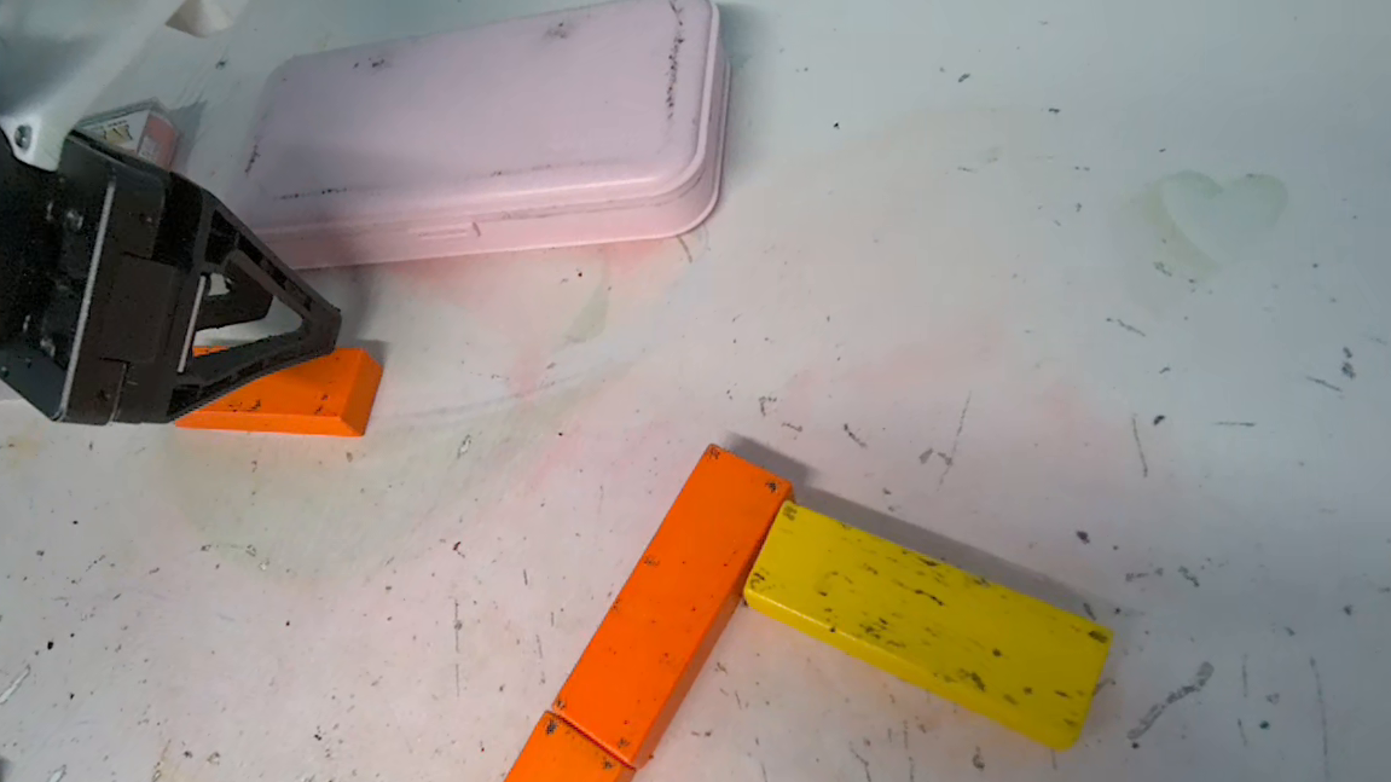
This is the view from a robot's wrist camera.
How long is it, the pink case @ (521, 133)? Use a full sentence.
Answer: The object referred to as the pink case @ (521, 133) is roughly 7.7 inches long.
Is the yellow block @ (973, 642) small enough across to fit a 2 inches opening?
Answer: yes
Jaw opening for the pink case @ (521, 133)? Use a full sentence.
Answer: A gripper closing on the pink case @ (521, 133) needs an opening of about 3.4 inches.
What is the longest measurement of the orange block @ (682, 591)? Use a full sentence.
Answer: The overall length of the orange block @ (682, 591) works out to 3.5 inches.
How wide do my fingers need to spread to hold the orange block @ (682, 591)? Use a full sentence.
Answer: Edge to edge, the orange block @ (682, 591) spans 1.2 inches.
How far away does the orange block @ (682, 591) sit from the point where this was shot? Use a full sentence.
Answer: The distance from the camera to the orange block @ (682, 591) is 9.4 inches.
